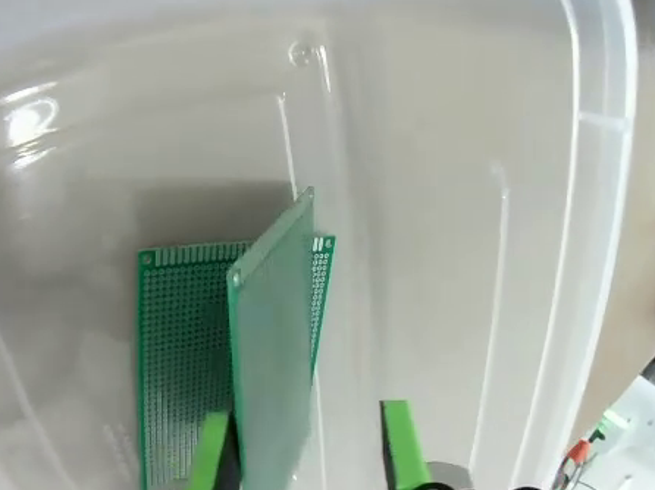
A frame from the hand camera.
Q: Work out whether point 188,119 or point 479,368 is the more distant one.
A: point 479,368
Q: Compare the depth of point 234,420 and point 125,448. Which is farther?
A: point 125,448
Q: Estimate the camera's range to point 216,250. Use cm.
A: 17.9 cm
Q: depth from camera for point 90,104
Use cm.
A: 14.0 cm
